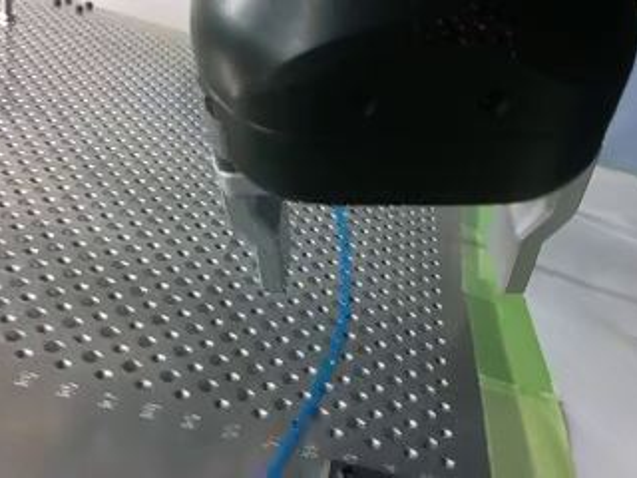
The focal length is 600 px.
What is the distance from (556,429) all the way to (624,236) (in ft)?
1.336

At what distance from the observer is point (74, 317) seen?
334mm

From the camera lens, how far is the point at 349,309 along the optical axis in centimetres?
39.7

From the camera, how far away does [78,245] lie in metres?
0.388

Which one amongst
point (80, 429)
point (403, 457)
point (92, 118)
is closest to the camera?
point (80, 429)

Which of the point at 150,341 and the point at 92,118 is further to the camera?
the point at 92,118

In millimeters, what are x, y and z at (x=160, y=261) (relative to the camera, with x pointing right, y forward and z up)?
(-101, 394, -15)

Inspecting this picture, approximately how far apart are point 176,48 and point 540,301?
1.829 feet

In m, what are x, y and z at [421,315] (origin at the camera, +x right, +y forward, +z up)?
(0.070, 0.411, -0.053)

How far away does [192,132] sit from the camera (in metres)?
0.581

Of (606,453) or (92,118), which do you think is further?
(92,118)

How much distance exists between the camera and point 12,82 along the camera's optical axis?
0.576m

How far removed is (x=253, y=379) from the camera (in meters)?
0.324

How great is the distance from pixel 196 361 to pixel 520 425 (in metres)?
0.187

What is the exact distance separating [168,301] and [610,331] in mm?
333

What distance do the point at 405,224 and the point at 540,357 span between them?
172mm

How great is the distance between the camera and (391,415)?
1.060 ft

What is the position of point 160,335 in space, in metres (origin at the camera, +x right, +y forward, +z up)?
(-0.087, 0.336, -0.053)

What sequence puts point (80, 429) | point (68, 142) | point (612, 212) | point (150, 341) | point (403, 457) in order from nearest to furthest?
point (80, 429) < point (403, 457) < point (150, 341) < point (68, 142) < point (612, 212)

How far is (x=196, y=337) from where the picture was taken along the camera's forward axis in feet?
1.118

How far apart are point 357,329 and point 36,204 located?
23.1cm

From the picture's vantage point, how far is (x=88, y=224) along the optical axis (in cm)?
41.2

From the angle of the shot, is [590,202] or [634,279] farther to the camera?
[590,202]
